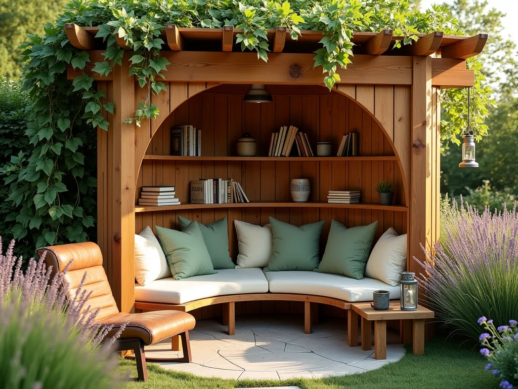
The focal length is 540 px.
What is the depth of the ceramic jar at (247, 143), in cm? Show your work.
Endpoints: (246, 132), (246, 156)
True size ≈ 27.1 cm
Size in pixels = 156 - 132 = 24 px
Depth = focal length * true size / size in pixels = 540 * 27.1 / 24 = 609.8 cm
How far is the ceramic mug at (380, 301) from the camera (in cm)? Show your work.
Endpoints: (380, 289), (380, 310)
True size ≈ 17.0 cm
Size in pixels = 310 - 289 = 21 px
Depth = focal length * true size / size in pixels = 540 * 17.0 / 21 = 437.1 cm
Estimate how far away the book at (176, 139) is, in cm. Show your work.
Endpoints: (177, 126), (177, 155)
True size ≈ 31.0 cm
Size in pixels = 155 - 126 = 29 px
Depth = focal length * true size / size in pixels = 540 * 31.0 / 29 = 577.2 cm
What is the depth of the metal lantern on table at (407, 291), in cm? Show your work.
Endpoints: (408, 271), (408, 310)
True size ≈ 32.1 cm
Size in pixels = 310 - 271 = 39 px
Depth = focal length * true size / size in pixels = 540 * 32.1 / 39 = 444.5 cm
